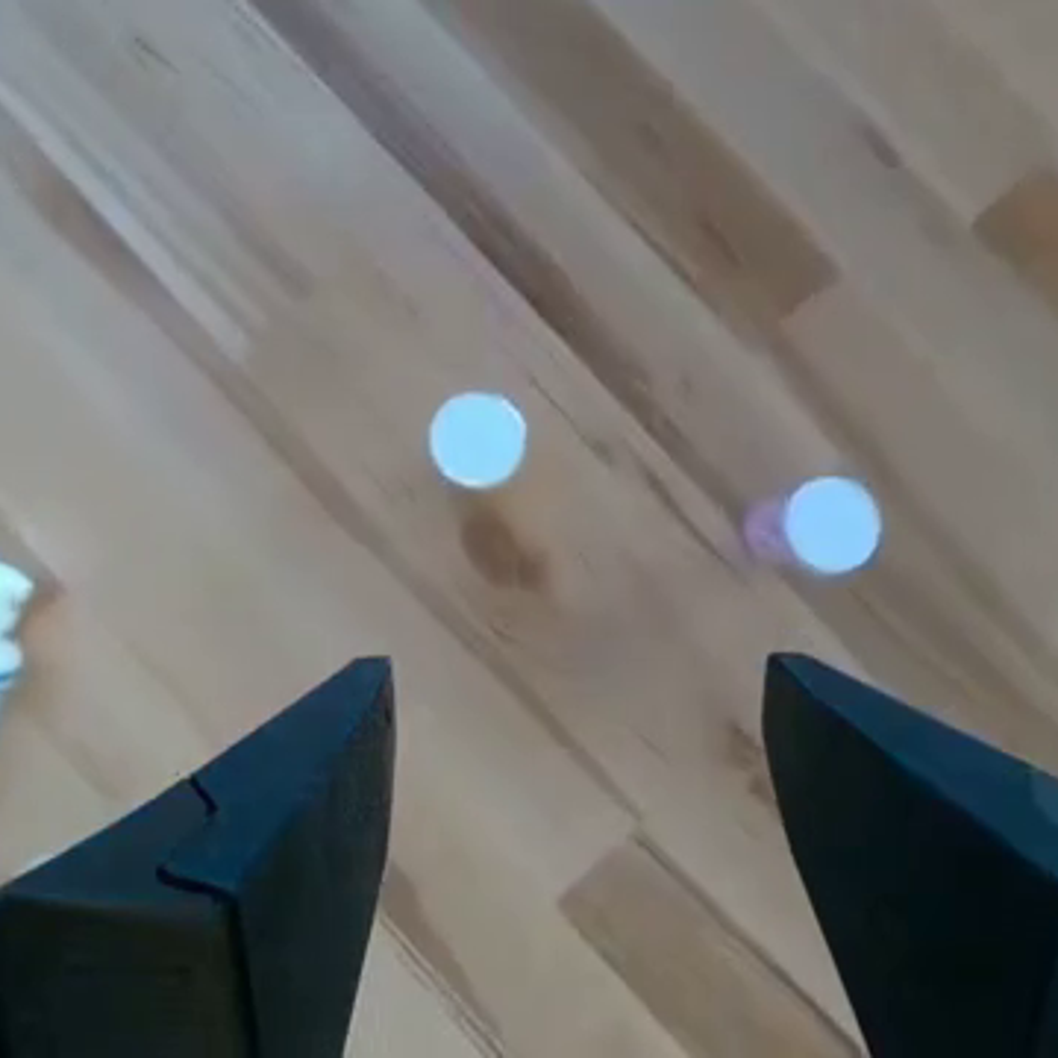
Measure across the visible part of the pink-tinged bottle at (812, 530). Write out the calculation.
Actual size ≈ 2.6 cm
Opposite edges: (812, 477), (812, 571)
Size in pixels = 571 - 477 = 94 px
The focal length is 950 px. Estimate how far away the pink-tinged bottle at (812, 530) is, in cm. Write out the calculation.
Distance = focal length * actual size / size in pixels = 950 * 2.6 / 94 = 26.3 cm
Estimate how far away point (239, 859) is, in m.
0.061
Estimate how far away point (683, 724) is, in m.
0.322
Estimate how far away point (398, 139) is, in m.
0.326
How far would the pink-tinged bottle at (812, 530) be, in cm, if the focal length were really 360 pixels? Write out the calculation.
Distance = focal length * actual size / size in pixels = 360 * 2.6 / 94 = 10.0 cm
